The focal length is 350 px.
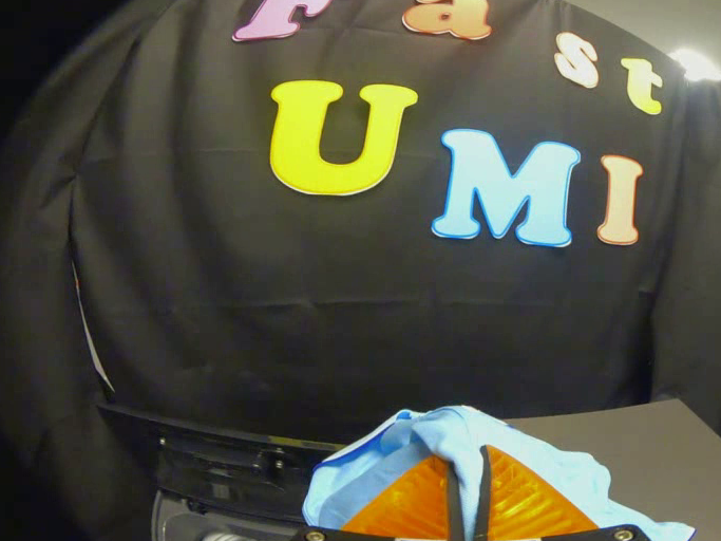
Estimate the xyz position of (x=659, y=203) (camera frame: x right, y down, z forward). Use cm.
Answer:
(90.8, -28.6, 77.6)

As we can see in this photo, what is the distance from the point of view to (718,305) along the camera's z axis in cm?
59.1

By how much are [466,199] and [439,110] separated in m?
0.26

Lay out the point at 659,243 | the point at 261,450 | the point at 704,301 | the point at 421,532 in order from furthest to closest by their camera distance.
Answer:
the point at 659,243 > the point at 704,301 > the point at 261,450 > the point at 421,532

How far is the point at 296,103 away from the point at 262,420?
34.35 inches

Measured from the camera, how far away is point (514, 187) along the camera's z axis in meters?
0.76

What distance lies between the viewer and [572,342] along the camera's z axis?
85.8cm

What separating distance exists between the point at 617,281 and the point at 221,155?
44.77 inches

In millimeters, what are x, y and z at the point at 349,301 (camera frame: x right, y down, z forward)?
(-25, 80, 792)

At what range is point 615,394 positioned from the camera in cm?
91.9

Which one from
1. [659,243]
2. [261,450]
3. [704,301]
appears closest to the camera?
[261,450]

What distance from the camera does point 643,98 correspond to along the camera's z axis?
2.303ft

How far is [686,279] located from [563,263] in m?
0.45

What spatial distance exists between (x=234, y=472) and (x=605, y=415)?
1.544 ft

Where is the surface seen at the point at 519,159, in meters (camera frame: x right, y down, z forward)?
(0.364, -0.324, 0.742)

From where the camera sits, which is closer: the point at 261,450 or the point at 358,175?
the point at 261,450

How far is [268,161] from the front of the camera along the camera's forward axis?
0.71 metres

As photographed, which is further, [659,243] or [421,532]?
[659,243]

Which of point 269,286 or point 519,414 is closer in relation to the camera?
point 269,286

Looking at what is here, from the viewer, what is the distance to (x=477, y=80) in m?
0.70

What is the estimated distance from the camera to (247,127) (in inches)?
27.07

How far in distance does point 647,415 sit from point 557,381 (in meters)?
0.66

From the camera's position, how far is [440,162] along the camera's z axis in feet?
2.43
